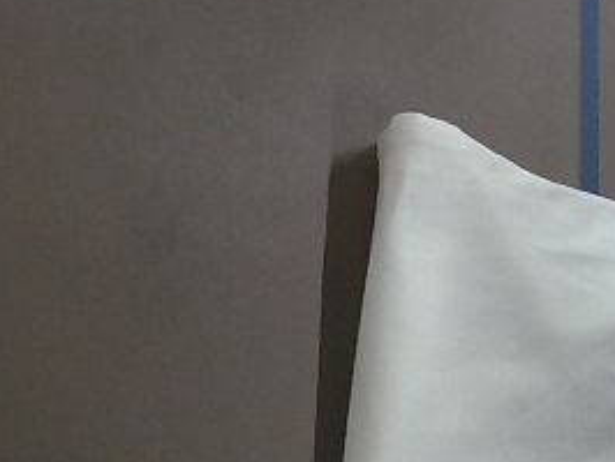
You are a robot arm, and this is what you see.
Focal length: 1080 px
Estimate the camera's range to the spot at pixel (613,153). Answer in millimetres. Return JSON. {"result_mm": 440}
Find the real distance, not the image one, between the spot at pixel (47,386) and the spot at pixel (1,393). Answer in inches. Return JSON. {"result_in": 0.5}
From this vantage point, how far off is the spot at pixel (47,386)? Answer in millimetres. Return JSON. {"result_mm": 309}
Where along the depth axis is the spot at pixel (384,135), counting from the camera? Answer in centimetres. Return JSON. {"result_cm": 38.5}
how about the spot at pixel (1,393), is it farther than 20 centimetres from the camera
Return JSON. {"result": true}
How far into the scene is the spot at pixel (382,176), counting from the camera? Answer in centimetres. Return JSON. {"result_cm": 38.1}
